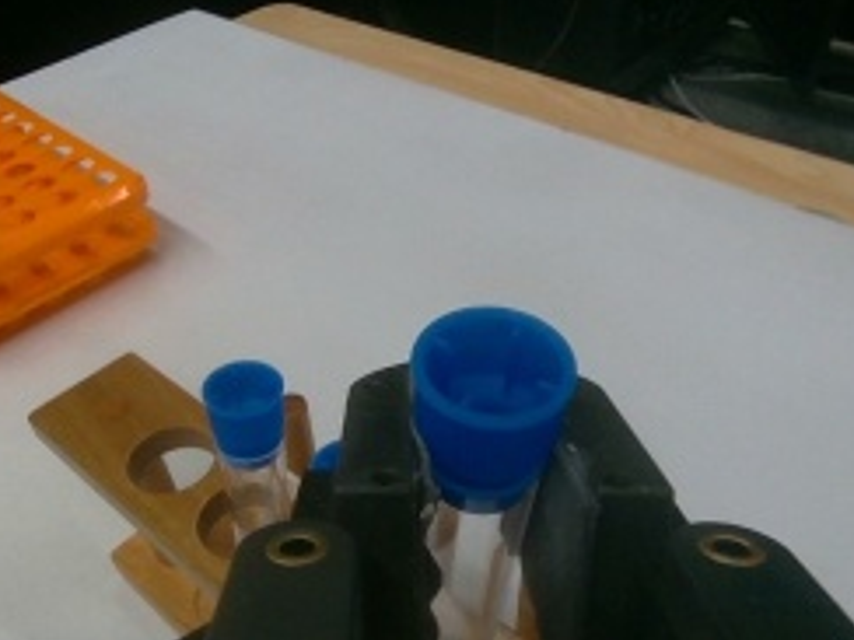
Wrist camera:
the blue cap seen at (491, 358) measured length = 2.1 centimeters
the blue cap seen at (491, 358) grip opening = 1.5 centimeters
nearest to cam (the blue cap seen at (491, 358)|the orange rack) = the blue cap
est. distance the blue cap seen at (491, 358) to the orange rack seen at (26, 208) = 34.8 centimeters
